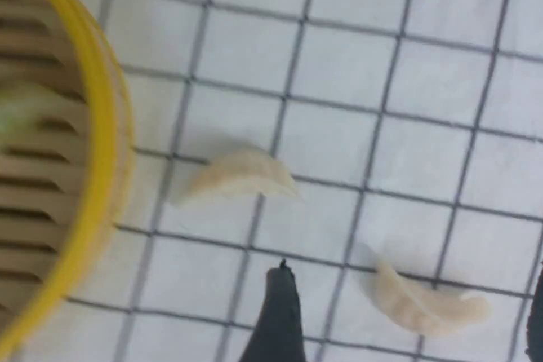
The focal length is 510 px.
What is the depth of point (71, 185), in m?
0.212
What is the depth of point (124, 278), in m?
0.244
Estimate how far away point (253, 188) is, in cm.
24.5
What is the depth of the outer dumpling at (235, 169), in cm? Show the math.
Physical span ≈ 2.0 cm
Edge pixels: (235, 152), (237, 195)
Span in pixels = √((237 - 235)² + (195 - 152)²) = 43 px
Depth = focal length · physical span / span in pixels = 510 · 2.0 / 43 = 23.7 cm
